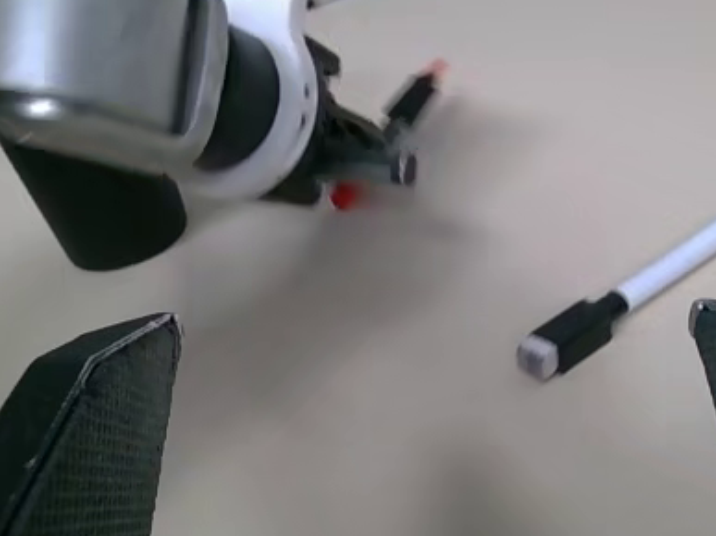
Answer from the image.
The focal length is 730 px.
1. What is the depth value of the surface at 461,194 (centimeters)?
31.9 cm
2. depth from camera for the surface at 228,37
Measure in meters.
0.199 m
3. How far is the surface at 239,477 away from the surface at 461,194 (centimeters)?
16.6 cm
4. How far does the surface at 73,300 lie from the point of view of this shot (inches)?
12.5 in
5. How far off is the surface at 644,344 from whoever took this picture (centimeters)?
21.8 cm
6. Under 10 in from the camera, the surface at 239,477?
yes
